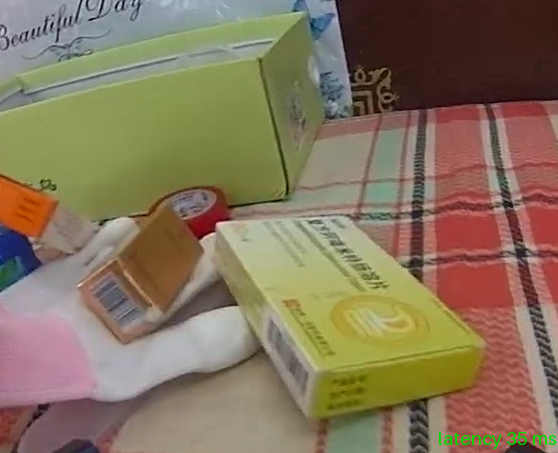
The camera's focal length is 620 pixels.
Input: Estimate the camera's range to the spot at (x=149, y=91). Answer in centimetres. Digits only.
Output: 35.3
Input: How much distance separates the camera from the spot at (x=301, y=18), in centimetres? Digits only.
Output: 45.3
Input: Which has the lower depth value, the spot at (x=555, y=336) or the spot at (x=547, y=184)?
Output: spot at (x=555, y=336)
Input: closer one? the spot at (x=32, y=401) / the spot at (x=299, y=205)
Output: spot at (x=32, y=401)
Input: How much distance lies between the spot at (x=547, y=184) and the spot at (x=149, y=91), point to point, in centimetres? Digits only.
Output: 23.3
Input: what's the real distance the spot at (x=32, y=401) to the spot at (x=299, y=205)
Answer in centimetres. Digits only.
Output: 20.4
